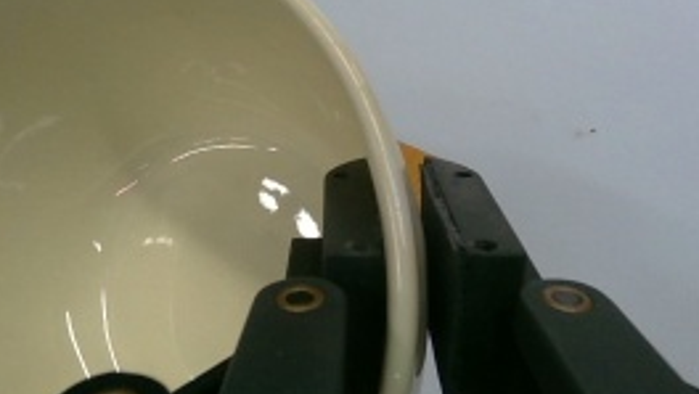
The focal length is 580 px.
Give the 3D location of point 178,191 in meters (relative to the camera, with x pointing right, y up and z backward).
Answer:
(-0.054, 0.002, -0.184)

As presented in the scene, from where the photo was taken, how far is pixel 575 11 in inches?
10.91

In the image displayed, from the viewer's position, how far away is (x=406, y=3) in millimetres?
303

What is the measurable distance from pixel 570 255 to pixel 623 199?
32 millimetres

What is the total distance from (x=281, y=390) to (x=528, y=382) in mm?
32

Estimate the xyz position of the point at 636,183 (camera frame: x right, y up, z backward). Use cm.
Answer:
(10.9, 0.5, -21.8)

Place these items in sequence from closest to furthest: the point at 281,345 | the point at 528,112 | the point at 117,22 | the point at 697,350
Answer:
the point at 281,345
the point at 117,22
the point at 697,350
the point at 528,112

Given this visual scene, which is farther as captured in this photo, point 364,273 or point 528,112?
point 528,112

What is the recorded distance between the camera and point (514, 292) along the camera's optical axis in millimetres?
75

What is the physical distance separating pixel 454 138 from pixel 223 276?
0.118m

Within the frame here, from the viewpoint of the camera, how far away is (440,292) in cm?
8.1

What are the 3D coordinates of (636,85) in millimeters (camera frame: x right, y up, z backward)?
(123, 48, -245)

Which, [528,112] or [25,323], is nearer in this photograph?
[25,323]

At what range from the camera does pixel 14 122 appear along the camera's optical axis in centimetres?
16.9

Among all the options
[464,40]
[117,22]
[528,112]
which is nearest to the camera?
[117,22]

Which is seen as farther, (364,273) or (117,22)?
(117,22)

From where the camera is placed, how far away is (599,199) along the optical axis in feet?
0.712

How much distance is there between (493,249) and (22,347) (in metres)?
0.156

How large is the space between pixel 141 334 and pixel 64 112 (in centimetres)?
7.2

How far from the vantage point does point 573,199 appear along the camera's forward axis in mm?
219

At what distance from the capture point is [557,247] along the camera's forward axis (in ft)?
0.685

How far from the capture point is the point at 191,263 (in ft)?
0.596

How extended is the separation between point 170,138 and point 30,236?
0.052m
